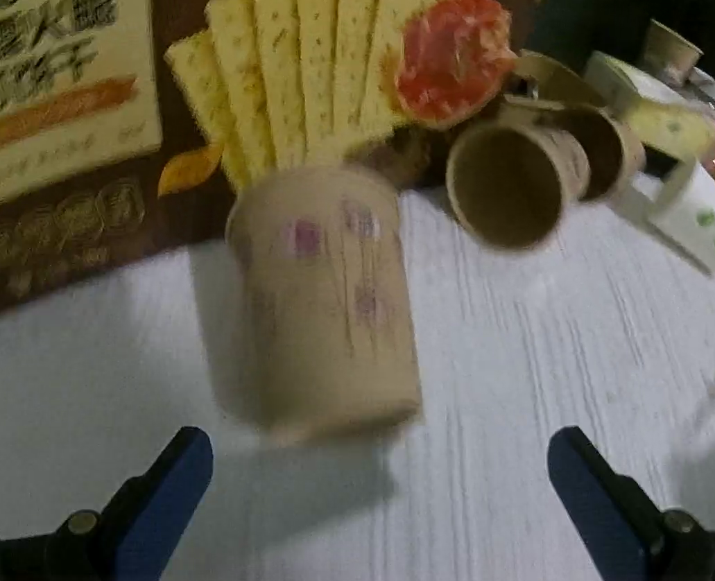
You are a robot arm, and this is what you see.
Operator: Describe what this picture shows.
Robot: A robot gripper reaches over a white surface towards an upside-down brown paper cup, with a printed food box, more paper cups and some small cartons behind it.
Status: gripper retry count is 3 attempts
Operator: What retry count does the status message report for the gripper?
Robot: 3 attempts
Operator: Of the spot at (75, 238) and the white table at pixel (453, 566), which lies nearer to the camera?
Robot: the white table at pixel (453, 566)
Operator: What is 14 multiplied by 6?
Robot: 84
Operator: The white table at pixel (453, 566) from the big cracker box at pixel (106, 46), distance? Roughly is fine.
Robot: 225 millimeters
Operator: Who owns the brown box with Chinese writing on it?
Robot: The photo can't tell us.
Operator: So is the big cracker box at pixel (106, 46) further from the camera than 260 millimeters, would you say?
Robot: no
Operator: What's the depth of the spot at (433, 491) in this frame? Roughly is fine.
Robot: 148 millimeters
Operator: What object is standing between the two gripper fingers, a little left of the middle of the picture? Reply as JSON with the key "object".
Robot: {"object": "upside-down brown paper cup"}
